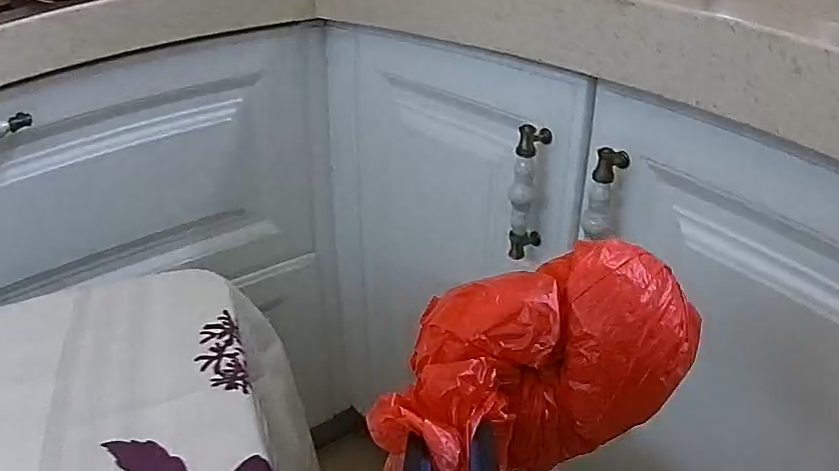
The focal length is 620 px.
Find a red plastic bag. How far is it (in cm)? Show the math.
Position in the image: (565, 353)
Opposite edges: (429, 305), (573, 457)
Size in the image = √((573 - 429)² + (457 - 305)²) = 209 px
Real size ≈ 4.6 cm
Depth = focal length · real size / size in the image = 620 · 4.6 / 209 = 13.6 cm
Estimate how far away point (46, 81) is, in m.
0.502
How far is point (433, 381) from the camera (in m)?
0.120
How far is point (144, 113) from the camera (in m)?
0.598
